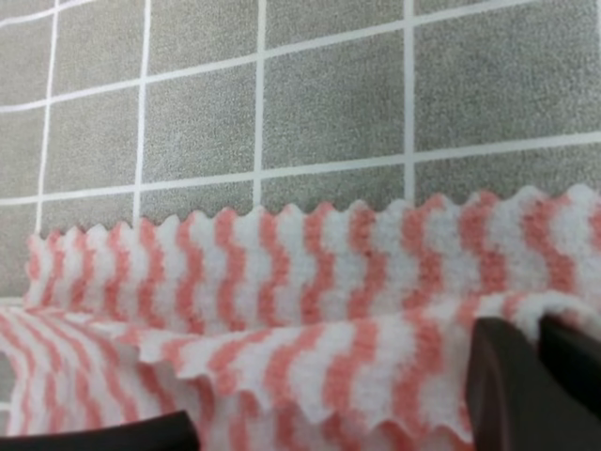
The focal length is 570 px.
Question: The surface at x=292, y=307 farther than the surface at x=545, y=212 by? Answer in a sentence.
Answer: Along the optical axis, the surface at x=292, y=307 lies beyond the surface at x=545, y=212 by 2.6 cm.

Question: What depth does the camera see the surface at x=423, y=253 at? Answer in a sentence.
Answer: The photo places the surface at x=423, y=253 at a depth of 14.8 cm.

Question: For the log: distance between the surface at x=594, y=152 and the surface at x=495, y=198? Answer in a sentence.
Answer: The estimated distance from the surface at x=495, y=198 to the surface at x=594, y=152 is 2.4 cm.

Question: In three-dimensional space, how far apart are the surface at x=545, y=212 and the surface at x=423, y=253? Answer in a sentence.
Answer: The surface at x=423, y=253 lies at a distance from the surface at x=545, y=212 of about 3.0 cm.

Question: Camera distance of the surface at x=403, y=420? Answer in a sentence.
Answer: The surface at x=403, y=420 lies at roughly 13.1 cm from the camera.

